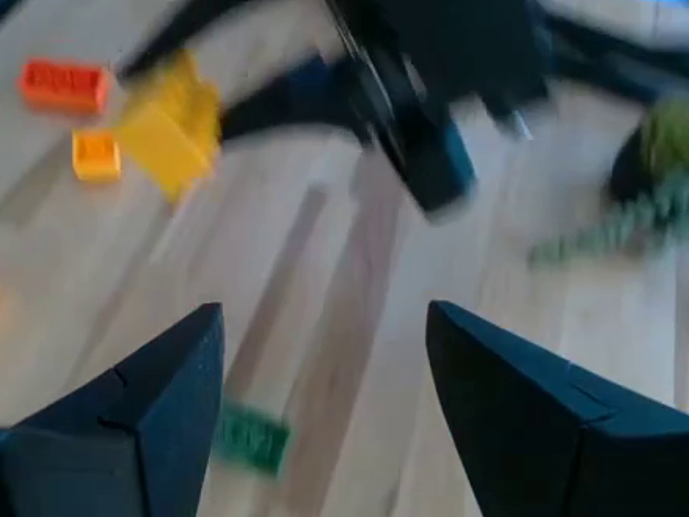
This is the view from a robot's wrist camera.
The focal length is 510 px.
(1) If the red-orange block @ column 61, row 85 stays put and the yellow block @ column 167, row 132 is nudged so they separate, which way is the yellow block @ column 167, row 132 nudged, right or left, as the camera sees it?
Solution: right
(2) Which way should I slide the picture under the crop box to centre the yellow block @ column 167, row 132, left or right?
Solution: right
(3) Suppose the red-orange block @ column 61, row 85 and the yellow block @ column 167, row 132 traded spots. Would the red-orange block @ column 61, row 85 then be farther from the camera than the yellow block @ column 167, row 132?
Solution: no
